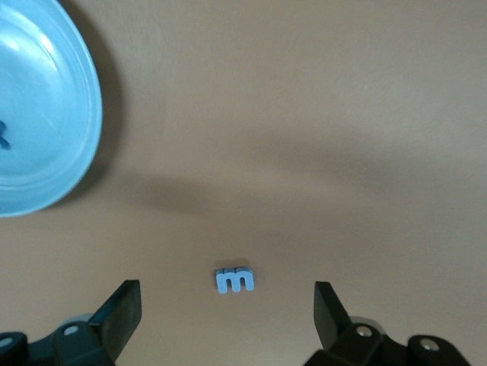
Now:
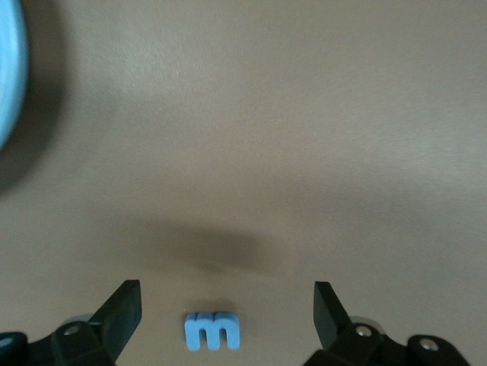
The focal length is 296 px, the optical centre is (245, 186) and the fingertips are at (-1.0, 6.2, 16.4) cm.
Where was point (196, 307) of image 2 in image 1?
[223, 265]
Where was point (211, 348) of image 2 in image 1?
[235, 290]
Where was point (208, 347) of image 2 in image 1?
[232, 290]
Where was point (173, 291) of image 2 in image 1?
[206, 255]
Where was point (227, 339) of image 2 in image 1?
[245, 284]
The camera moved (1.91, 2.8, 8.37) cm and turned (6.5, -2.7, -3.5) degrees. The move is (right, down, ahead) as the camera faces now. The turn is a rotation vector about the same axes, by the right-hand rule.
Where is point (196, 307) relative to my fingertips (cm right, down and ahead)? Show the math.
Same point in image 1: (223, 265)
Lens distortion: small
With the camera's turn undone = (223, 265) rotated by (-6.5, 2.7, 3.5) degrees = (230, 301)
Shift in x = 230 - 196 = 34 px
Pixels from centre = 230 - 245 = -15 px
Depth = (focal length · move right - pixels from centre · move ahead) / shift = (296 · 1.91 - (-15) · 8.37) / 34 = (565.36 - (-125.55)) / 34 = 690.91 / 34 = 20.3 cm
Right of the camera = (x - centre x) · depth / focal length = (196 - 245) · 20.3 / 296 = -3.4 cm
Down from the camera = (y - centre y) · depth / focal length = (307 - 186) · 20.3 / 296 = 8.3 cm
Offset = (right, down, depth) - fingertips = (-3.4, 8.3, 20.3) - (-1.0, 6.2, 16.4) = (-2.4, 2.1, 3.9) cm
Would the fingertips close on that exact spot? no
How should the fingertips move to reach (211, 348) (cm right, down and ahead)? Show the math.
Same point in image 1: (235, 290)
Lens distortion: small
With the camera's turn undone = (235, 290) rotated by (-6.5, 2.7, 3.5) degrees = (241, 329)
Shift in x = 241 - 211 = 30 px
Pixels from centre = 241 - 245 = -4 px
Depth = (focal length · move right - pixels from centre · move ahead) / shift = (296 · 1.91 - (-4) · 8.37) / 30 = (565.36 - (-33.48)) / 30 = 598.84 / 30 = 20.0 cm
Right of the camera = (x - centre x) · depth / focal length = (211 - 245) · 20.0 / 296 = -2.3 cm
Down from the camera = (y - centre y) · depth / focal length = (348 - 186) · 20.0 / 296 = 10.9 cm
Offset = (right, down, depth) - fingertips = (-2.3, 10.9, 20.0) - (-1.0, 6.2, 16.4) = (-1.3, 4.7, 3.6) cm
Would the fingertips close on that exact spot? no
